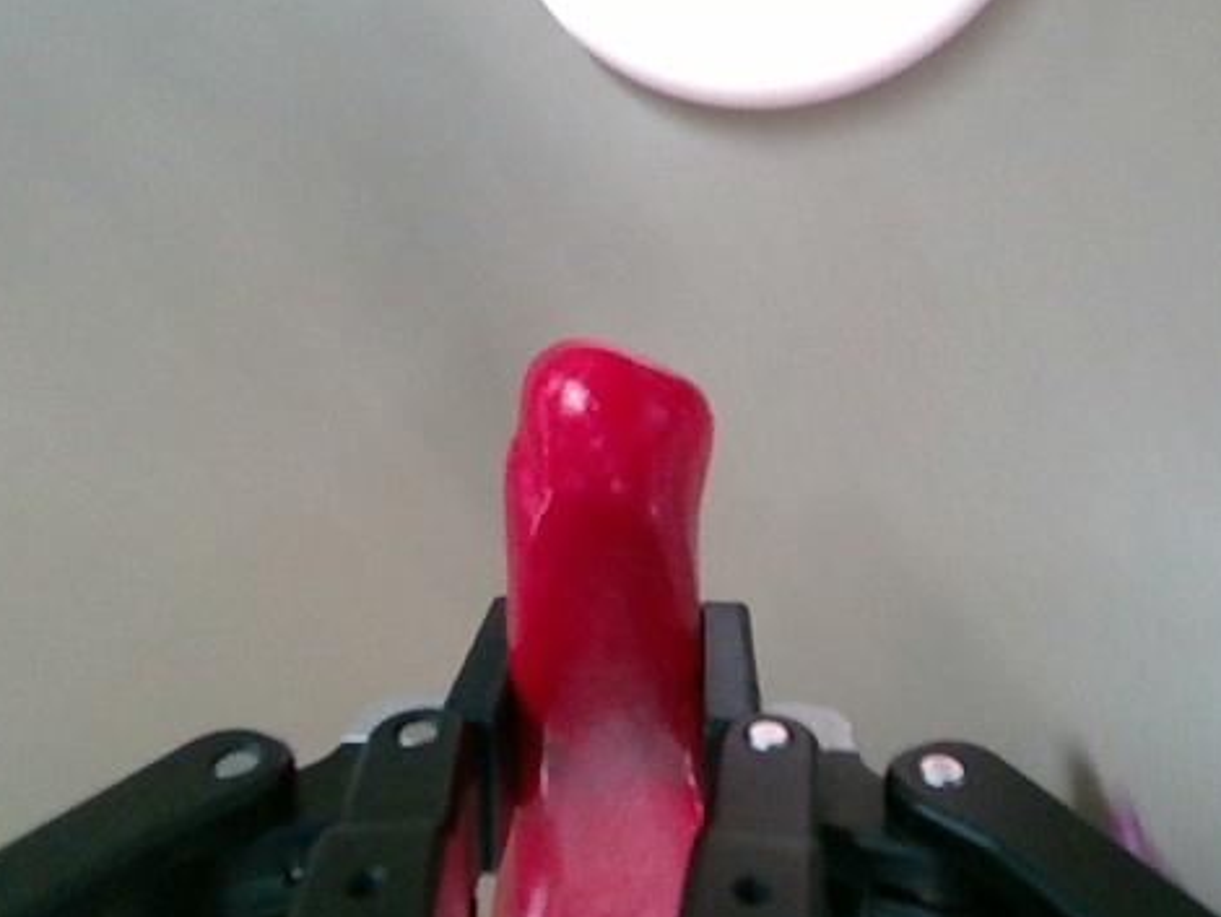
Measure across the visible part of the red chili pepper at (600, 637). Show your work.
True size: about 2.4 cm
Edges: (510, 635), (700, 640)
Size in the image = sqrt((700 - 510)^2 + (640 - 635)^2) = 190 px
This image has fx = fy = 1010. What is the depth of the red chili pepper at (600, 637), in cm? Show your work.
Depth = focal length * true size / size in the image = 1010 * 2.4 / 190 = 12.8 cm
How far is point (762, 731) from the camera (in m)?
0.12
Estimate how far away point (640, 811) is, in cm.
12.9
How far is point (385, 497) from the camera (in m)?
0.40
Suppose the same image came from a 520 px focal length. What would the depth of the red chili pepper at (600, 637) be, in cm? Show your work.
Depth = focal length * true size / size in the image = 520 * 2.4 / 190 = 6.6 cm
